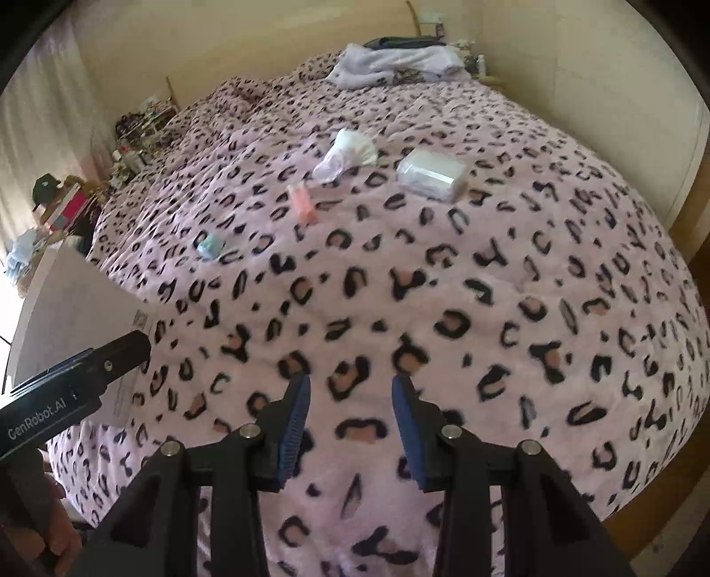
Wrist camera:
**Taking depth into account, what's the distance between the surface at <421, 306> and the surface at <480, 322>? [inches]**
About 2.4 in, straight-line.

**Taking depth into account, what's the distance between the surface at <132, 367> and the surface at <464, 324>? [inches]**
About 10.5 in, straight-line.

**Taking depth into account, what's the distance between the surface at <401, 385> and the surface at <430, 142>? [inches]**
About 18.1 in, straight-line.

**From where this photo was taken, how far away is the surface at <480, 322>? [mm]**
It's about 242 mm away.

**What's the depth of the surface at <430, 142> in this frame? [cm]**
Roughly 41.2 cm from the viewpoint.

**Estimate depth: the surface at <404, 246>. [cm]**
About 30.3 cm from the camera.

